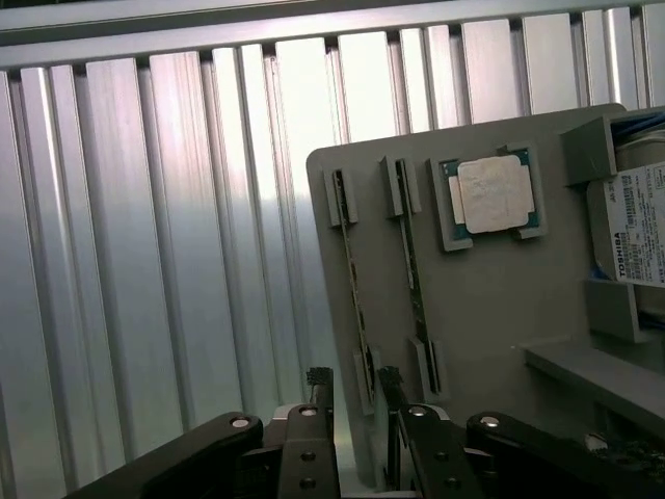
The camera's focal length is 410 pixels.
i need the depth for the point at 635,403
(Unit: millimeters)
About 167 mm
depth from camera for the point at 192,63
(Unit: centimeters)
About 25.5 cm
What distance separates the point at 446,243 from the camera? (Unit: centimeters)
About 24.3 cm
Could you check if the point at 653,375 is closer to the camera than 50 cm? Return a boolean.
True
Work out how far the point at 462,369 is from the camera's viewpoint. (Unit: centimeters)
About 25.4 cm
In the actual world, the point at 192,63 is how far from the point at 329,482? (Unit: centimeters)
About 25.7 cm
